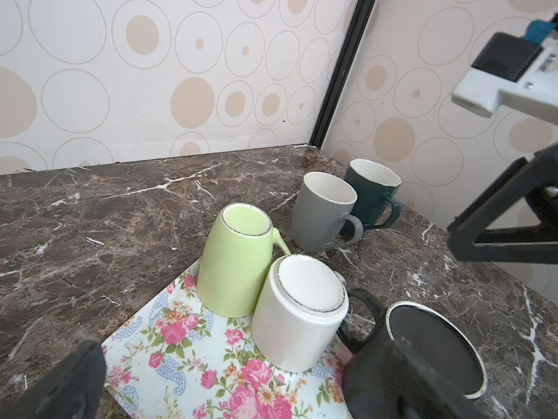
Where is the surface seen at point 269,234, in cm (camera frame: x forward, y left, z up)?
(29.6, 1.3, -2.4)

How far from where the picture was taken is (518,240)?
232 millimetres

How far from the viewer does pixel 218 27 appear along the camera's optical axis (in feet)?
1.768

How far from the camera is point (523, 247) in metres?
0.204

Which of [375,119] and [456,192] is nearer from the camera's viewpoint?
[456,192]

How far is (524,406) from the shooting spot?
369 mm

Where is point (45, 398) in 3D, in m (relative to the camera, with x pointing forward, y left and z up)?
(0.063, 0.057, -0.043)

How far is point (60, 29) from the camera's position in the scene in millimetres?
378

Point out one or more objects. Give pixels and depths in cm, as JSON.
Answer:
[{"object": "dark teal mug", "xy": [372, 193], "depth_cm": 47.4}]

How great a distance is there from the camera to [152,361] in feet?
0.865

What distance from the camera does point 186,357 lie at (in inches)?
10.92

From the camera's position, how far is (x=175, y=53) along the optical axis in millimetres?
510

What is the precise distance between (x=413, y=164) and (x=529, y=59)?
1.812 feet

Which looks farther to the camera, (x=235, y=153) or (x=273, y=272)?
(x=235, y=153)

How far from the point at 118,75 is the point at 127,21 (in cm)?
8.5

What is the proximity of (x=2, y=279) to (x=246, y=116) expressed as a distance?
1.846 ft

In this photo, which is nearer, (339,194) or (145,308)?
(145,308)

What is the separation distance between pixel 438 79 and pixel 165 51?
0.587 metres
